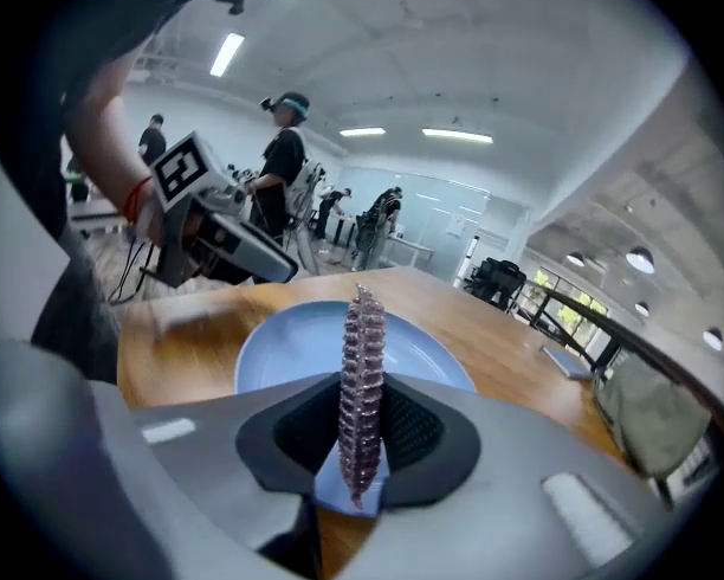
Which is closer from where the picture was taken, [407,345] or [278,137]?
[407,345]

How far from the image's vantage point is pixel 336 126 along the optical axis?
352.4cm

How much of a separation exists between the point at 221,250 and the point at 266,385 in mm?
133

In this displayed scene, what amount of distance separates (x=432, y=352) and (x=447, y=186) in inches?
162.63

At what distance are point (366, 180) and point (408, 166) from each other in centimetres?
110.8

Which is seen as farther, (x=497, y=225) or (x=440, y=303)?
(x=497, y=225)

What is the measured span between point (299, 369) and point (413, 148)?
4671 millimetres

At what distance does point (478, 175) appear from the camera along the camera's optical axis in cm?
282.7

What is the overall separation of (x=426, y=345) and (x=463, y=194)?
406.9 cm

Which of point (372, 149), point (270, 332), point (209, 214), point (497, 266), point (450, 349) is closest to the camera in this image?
point (209, 214)

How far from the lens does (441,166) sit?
314.5 cm

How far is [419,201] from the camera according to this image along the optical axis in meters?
3.595

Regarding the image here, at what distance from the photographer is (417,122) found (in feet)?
9.667

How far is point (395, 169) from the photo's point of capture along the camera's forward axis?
3.644 metres

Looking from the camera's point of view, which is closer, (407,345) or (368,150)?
(407,345)

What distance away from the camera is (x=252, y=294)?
268mm

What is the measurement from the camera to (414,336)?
9.90 inches

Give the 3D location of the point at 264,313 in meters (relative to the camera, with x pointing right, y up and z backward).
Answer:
(-0.142, -0.034, -0.240)

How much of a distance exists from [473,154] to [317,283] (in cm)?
424.7

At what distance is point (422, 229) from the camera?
3702 mm

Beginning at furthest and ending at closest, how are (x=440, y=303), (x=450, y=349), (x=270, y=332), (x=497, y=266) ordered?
(x=497, y=266), (x=440, y=303), (x=450, y=349), (x=270, y=332)

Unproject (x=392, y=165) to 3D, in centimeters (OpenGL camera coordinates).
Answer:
(71.4, 293.3, -365.0)

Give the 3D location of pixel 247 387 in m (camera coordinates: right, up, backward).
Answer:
(-0.095, -0.082, -0.124)
